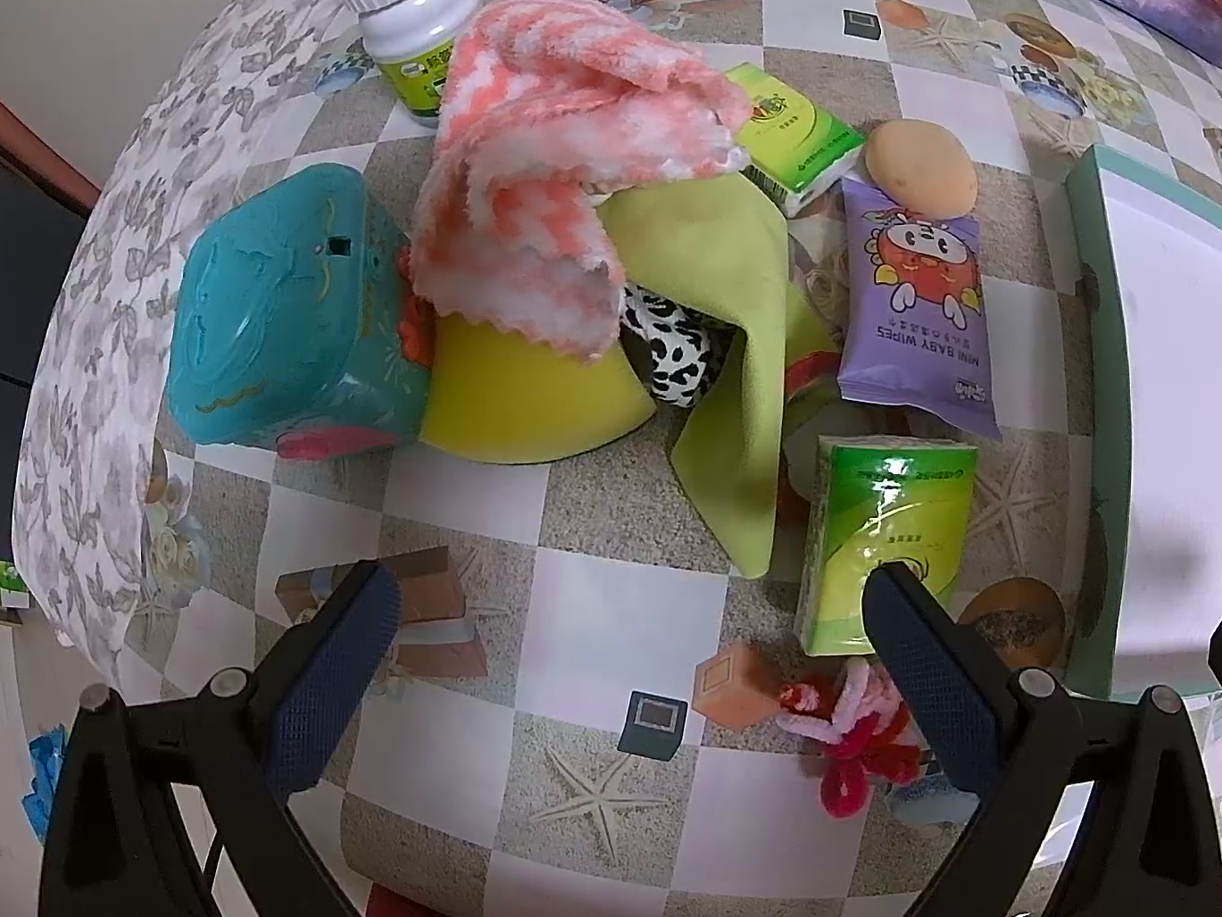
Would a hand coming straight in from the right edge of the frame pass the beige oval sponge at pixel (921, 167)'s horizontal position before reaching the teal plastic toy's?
yes
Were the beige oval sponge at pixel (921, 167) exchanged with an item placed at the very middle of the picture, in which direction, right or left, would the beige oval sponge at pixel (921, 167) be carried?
left
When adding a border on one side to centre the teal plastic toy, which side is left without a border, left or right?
right
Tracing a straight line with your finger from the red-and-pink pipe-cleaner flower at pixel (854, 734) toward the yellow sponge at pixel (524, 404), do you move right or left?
left
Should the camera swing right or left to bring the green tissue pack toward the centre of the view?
right
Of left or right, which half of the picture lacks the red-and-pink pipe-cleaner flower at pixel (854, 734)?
left
